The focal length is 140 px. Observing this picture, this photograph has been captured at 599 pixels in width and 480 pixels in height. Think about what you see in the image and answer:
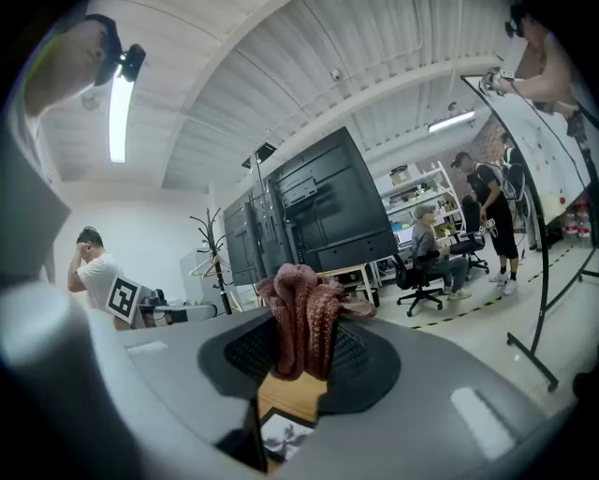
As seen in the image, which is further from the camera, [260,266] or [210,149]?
[210,149]

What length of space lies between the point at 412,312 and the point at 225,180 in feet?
12.31

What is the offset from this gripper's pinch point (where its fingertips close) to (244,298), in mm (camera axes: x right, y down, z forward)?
(-984, 981, 2151)

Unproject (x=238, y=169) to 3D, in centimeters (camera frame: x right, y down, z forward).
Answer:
(-118.0, -130.2, 234.1)

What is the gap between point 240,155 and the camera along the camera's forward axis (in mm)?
2017

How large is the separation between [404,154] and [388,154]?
361mm

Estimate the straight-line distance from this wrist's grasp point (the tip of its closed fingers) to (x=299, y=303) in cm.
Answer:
2.2

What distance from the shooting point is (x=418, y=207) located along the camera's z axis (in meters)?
1.36

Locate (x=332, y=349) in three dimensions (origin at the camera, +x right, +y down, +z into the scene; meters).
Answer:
(0.021, 0.075, 0.081)

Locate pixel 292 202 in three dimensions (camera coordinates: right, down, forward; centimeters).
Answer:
(-4.3, -17.1, 65.4)

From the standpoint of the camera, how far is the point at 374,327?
0.223 feet

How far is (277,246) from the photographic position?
0.78 m

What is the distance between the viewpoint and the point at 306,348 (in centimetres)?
8.6

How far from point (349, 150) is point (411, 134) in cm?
312.5

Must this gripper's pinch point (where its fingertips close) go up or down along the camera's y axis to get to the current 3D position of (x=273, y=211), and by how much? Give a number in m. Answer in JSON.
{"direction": "up", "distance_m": 0.186}

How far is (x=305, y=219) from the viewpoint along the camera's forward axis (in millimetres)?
716

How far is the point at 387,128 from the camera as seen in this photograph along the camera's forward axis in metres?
2.05

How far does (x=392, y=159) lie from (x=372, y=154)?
0.48m

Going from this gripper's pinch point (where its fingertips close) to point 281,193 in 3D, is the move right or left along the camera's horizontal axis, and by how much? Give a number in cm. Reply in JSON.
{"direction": "left", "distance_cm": 9.6}

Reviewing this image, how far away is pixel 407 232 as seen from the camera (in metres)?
2.22

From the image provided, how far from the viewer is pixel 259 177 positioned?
2.508 ft

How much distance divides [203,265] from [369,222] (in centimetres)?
124.6

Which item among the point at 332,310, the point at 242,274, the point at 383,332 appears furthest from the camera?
the point at 242,274

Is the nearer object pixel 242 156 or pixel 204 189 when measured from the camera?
pixel 242 156

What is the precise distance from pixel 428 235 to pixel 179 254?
3341mm

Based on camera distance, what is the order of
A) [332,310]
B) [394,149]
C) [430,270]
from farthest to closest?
[394,149], [430,270], [332,310]

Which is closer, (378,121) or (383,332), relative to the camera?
(383,332)
